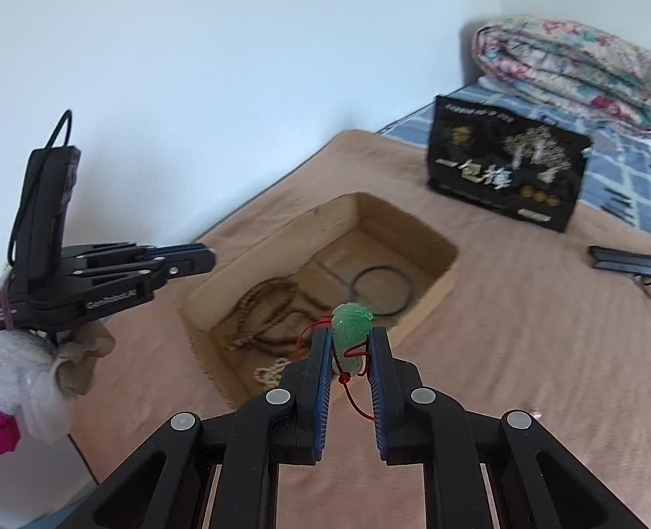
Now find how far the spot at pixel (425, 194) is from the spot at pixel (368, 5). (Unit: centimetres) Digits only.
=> 45.0
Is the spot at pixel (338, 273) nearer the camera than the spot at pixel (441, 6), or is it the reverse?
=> spot at pixel (338, 273)
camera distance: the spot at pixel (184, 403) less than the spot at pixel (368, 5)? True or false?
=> True
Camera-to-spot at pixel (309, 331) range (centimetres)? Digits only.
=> 32.6
